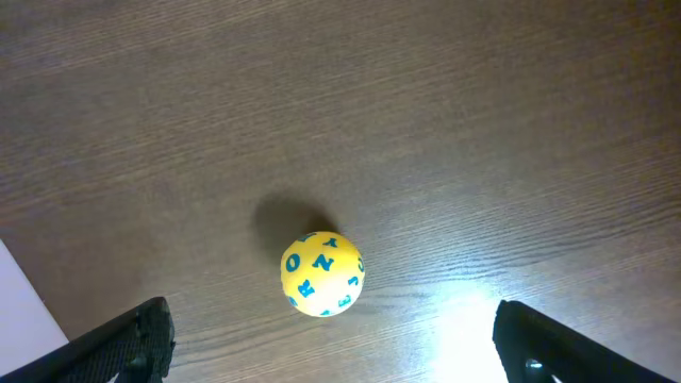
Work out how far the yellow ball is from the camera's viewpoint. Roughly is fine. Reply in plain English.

It's 247 millimeters away.

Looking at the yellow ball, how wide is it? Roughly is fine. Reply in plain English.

62 millimeters, roughly.

